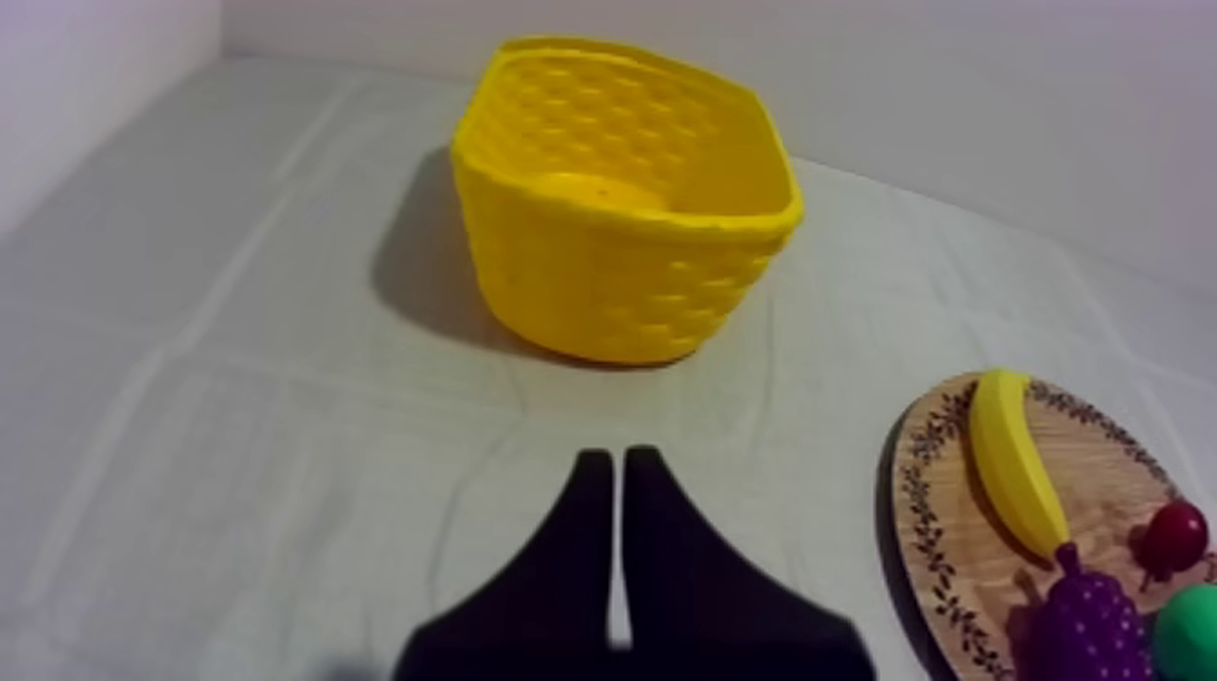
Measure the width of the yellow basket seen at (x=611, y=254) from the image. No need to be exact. about 174 millimeters
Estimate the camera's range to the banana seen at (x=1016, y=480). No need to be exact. about 363 millimeters
